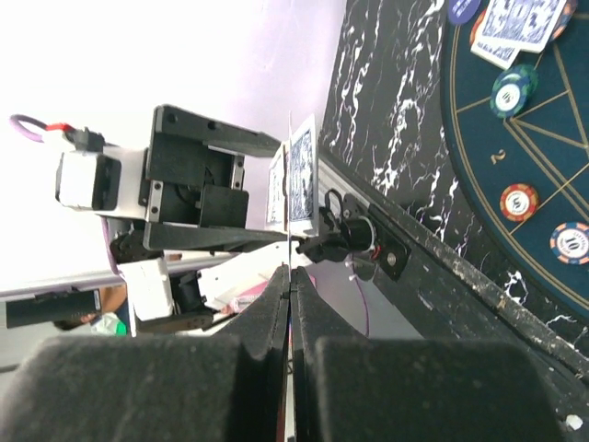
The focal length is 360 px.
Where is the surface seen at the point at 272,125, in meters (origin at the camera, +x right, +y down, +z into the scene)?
(-0.050, -0.222, 0.811)

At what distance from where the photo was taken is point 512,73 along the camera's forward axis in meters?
0.375

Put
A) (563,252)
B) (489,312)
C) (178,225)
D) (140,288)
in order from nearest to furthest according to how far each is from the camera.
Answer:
(178,225), (563,252), (489,312), (140,288)

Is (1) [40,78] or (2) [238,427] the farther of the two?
(1) [40,78]

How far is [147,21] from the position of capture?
61.7 centimetres

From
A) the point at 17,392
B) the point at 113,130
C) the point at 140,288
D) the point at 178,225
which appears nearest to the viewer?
the point at 17,392

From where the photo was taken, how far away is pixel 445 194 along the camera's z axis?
49.6 cm

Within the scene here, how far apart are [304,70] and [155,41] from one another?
29.7 centimetres

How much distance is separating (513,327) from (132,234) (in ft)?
1.500

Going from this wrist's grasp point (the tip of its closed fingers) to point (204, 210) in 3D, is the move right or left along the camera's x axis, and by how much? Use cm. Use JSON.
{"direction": "left", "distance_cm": 7.9}

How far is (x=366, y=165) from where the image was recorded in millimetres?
657

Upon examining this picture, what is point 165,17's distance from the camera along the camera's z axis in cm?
62.3

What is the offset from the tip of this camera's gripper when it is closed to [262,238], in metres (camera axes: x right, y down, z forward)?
(-0.025, -0.008, 0.150)

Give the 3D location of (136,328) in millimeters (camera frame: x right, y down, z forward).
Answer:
(-253, 165, 573)

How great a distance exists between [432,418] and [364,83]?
677mm

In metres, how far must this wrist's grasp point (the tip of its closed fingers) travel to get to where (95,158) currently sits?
0.189

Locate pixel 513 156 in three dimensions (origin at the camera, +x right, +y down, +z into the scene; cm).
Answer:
(24.4, -7.6, 39.8)

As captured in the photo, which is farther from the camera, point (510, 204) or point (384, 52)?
point (384, 52)

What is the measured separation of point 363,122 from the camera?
2.145 feet

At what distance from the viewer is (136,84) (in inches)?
26.16

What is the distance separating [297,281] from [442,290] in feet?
1.505

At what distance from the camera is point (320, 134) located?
2.623ft

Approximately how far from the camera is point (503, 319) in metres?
0.439

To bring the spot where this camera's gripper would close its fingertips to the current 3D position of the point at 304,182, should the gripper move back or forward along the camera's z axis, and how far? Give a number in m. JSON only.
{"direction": "forward", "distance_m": 0.072}

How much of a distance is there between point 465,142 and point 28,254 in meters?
0.849

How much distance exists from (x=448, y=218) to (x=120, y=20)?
2.025ft
